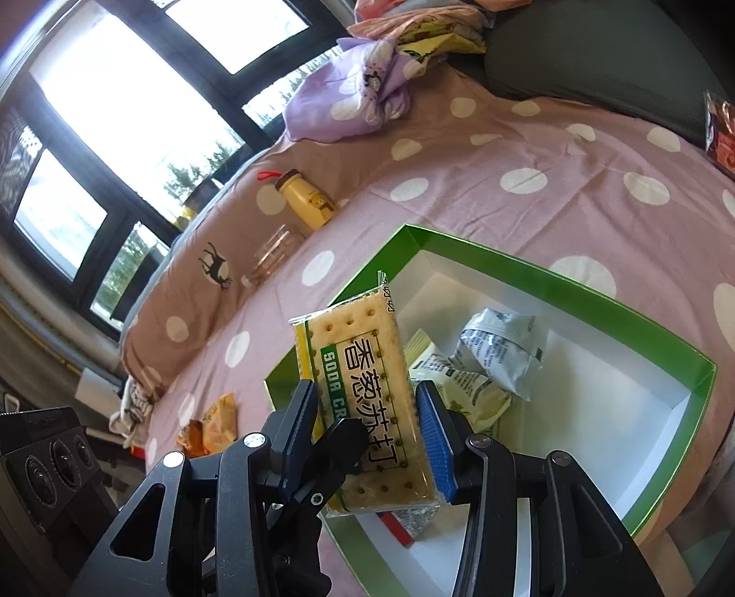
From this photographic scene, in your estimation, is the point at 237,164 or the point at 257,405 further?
the point at 237,164

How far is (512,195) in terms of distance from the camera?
28.8cm

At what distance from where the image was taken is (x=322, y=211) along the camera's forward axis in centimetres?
51.1

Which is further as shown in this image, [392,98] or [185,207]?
[185,207]

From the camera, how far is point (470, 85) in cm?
46.3

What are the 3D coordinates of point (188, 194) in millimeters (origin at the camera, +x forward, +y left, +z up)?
(1004, 791, 537)

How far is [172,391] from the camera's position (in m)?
0.553

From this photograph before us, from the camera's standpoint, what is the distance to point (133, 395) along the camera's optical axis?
59.3 centimetres

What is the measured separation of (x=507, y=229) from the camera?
0.263 metres

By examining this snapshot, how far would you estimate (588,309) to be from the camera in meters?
0.123

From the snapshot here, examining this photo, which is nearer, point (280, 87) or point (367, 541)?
point (367, 541)

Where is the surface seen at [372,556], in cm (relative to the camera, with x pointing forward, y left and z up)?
(12.1, -0.4, -14.2)

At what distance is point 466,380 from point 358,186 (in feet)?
1.619

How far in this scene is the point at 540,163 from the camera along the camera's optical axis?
0.291m

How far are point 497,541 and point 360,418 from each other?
7.9 centimetres

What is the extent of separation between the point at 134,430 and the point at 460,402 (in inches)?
34.87

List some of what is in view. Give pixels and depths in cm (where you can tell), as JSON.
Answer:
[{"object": "pink polka-dot sheet", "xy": [528, 152], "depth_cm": 31.6}, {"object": "pale green packet", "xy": [469, 391], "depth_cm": 14.6}, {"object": "yellow bottle", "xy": [308, 202], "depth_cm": 50.7}, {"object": "soda cracker pack", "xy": [368, 404], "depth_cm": 11.4}, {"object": "open green box", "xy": [666, 349]}, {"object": "orange snack packet", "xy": [216, 423], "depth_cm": 32.9}]

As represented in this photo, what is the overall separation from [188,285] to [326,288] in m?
0.395
